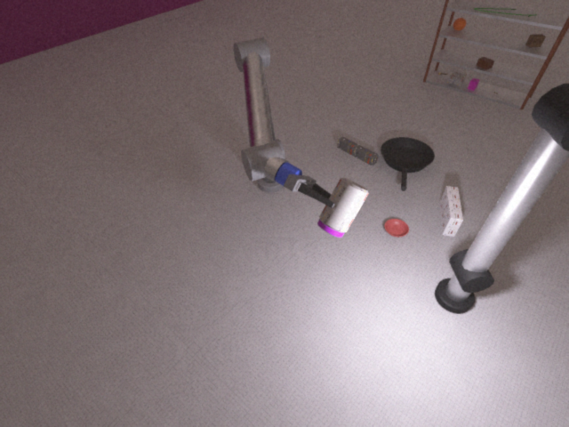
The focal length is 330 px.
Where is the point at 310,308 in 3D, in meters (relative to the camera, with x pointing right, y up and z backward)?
(0.084, -0.302, -1.066)

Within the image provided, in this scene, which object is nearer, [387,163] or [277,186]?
[277,186]

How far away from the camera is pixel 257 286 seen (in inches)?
44.39

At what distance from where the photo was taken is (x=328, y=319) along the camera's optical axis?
1.038 meters

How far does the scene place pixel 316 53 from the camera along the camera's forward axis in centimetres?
245.9

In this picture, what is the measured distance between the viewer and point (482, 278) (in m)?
0.908

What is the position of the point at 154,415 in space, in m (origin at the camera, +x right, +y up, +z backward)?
(-0.339, -0.527, -0.870)

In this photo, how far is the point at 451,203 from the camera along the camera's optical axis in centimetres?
123.7

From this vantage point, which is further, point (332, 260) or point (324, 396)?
point (332, 260)

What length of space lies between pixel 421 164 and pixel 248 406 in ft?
4.027

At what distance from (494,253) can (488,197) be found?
64.6cm

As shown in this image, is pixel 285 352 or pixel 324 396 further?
pixel 285 352

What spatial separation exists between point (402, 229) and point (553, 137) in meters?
0.696

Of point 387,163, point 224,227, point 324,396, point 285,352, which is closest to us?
point 324,396

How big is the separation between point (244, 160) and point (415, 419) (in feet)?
2.705

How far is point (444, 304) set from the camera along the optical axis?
1034mm

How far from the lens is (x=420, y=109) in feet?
6.155

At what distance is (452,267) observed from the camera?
98.0 cm

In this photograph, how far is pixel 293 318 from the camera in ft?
3.428

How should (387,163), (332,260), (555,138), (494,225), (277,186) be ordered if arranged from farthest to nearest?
(387,163) → (277,186) → (332,260) → (494,225) → (555,138)

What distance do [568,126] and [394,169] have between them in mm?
961

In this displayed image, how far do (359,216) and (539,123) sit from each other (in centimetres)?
74.4

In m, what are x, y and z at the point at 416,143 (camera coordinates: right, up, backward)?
(0.635, 0.336, -1.606)
